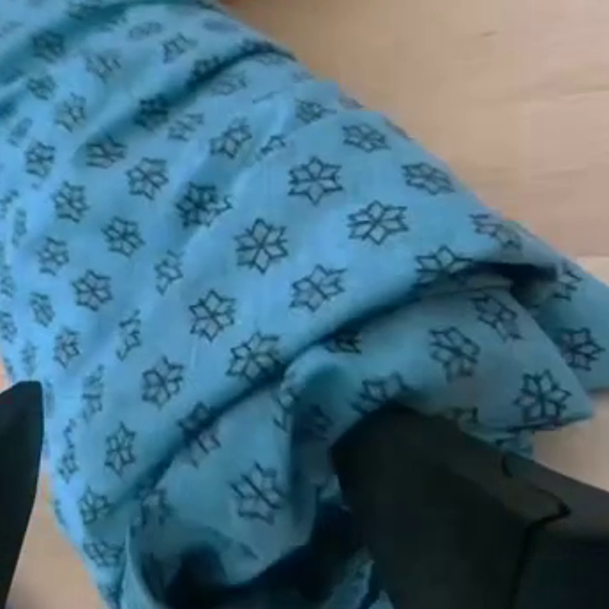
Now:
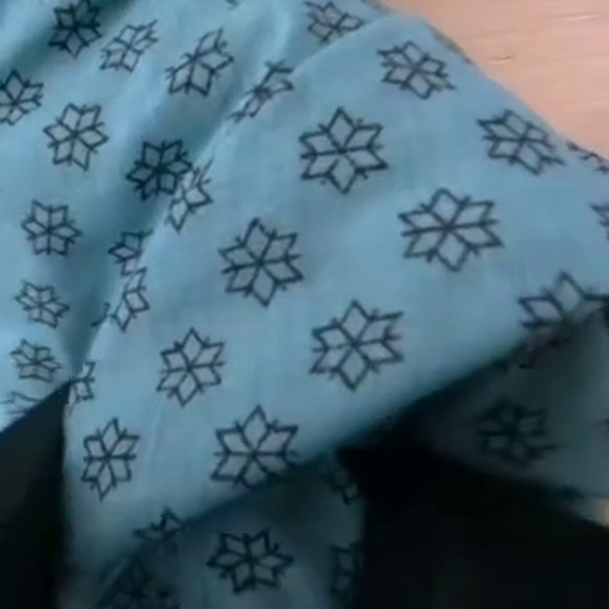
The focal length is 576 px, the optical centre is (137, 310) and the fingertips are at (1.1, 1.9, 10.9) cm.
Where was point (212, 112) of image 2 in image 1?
[236, 167]
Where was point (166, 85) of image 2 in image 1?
[209, 149]
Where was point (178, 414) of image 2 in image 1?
[207, 346]
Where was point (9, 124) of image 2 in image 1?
[102, 168]
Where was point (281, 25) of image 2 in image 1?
[282, 114]
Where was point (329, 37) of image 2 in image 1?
[311, 120]
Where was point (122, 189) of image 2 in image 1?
[174, 215]
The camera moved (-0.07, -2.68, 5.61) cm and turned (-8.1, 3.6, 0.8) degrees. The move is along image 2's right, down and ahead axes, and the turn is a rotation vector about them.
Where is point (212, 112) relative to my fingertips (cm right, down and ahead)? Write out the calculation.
In image 1: (236, 167)
Lens distortion: too large to triangulate
Depth ≈ 10.1 cm
Right of the camera = (x − centre x) × depth ÷ focal length = (212 − 137) × 10.1 ÷ 576 = 1.3 cm
Down from the camera = (y − centre y) × depth ÷ focal length = (112 − 310) × 10.1 ÷ 576 = -3.5 cm
From the fingertips = (right, down, depth) − fingertips = (1.3, -3.5, 10.1) − (1.1, 1.9, 10.9) = (0.2, -5.4, -0.8) cm
Between the fingers? no
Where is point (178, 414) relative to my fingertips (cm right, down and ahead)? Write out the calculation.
In image 1: (207, 346)
Lens distortion: small
Corrected for the turn = (207, 346) rotated by (8.1, -3.6, -0.8) degrees = (170, 264)
Parallax in y = 264 − 414 = -150 px
Pixels from centre = 264 − 310 = -46 px
Depth = (focal length × move down − pixels from centre × move ahead) ÷ parallax = (576 × (-2.68) − (-46) × 5.61) ÷ (-150) = (-1543.68 − (-258.06)) ÷ (-150) = -1285.62 ÷ (-150) = 8.6 cm
Right of the camera = (x − centre x) × depth ÷ focal length = (178 − 137) × 8.6 ÷ 576 = 0.6 cm
Down from the camera = (y − centre y) × depth ÷ focal length = (414 − 310) × 8.6 ÷ 576 = 1.6 cm
From the fingertips = (right, down, depth) − fingertips = (0.6, 1.6, 8.6) − (1.1, 1.9, 10.9) = (-0.5, -0.3, -2.3) cm
Between the fingers? maybe
